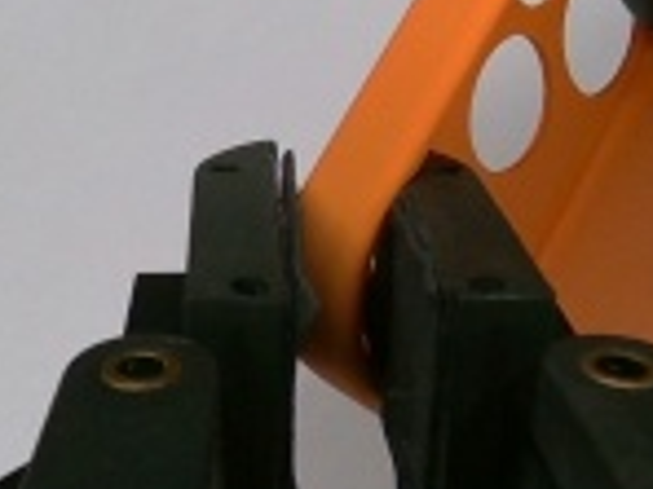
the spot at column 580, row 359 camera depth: 7.6 cm
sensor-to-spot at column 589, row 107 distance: 12.5 cm
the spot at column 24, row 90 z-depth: 30.7 cm
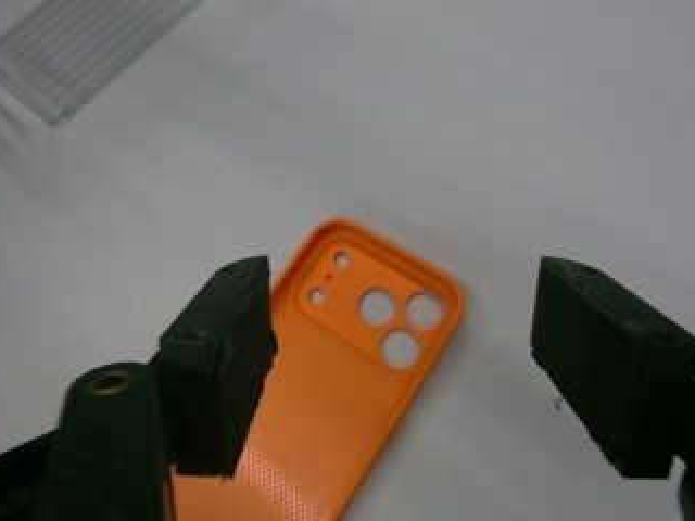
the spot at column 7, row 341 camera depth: 23.2 cm
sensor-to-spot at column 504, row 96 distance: 23.2 cm
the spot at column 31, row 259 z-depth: 24.7 cm
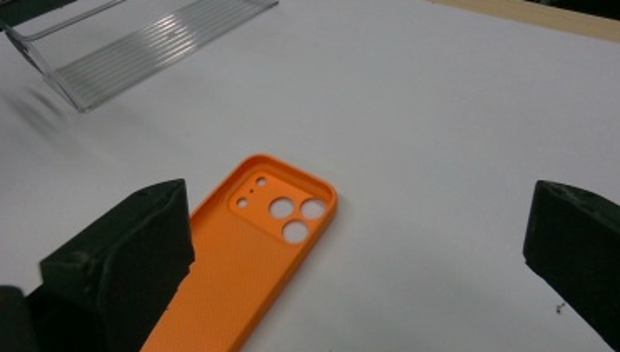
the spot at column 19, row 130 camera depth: 32.1 cm
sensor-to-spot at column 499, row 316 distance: 18.2 cm
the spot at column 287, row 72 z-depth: 33.8 cm
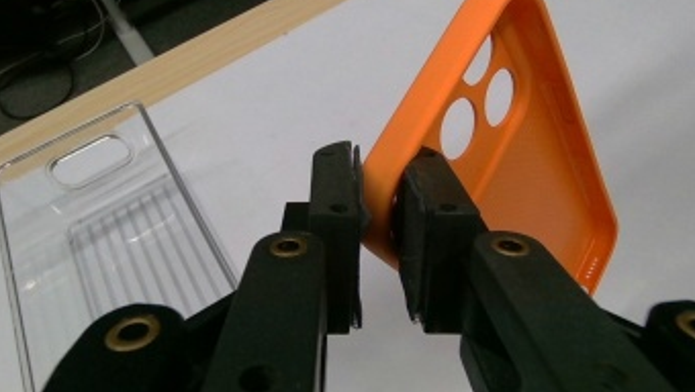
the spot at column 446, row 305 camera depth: 8.3 cm
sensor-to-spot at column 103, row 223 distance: 32.8 cm
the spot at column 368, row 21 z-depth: 42.9 cm
